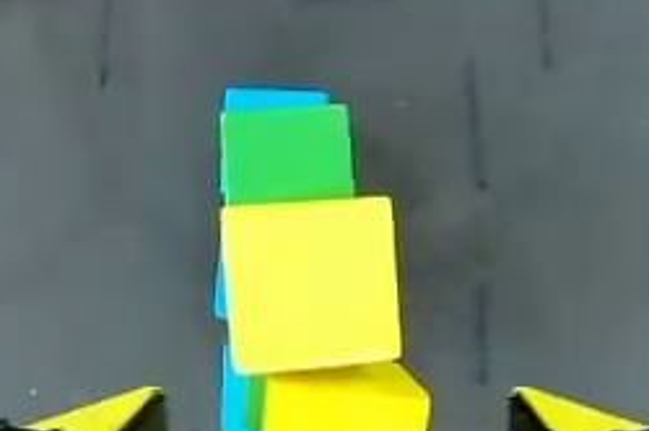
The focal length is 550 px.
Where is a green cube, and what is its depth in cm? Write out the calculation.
Location: (284, 154)
Opposite edges: (224, 159), (351, 151)
Size in pixels = √((351 − 224)² + (159 − 151)²) = 127 px
True size ≈ 2.9 cm
Distance from the camera = focal length × true size ÷ size in pixels = 550 × 2.9 ÷ 127 = 12.6 cm
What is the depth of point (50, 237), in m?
0.171
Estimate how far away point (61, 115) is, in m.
0.173
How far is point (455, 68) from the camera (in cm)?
18.9
